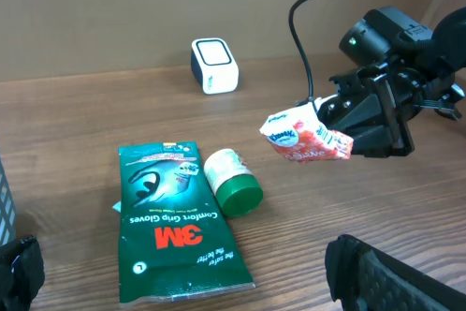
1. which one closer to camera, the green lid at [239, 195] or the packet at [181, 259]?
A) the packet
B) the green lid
A
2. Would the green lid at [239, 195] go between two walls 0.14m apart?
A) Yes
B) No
A
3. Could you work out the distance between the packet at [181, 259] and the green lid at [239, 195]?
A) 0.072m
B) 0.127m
B
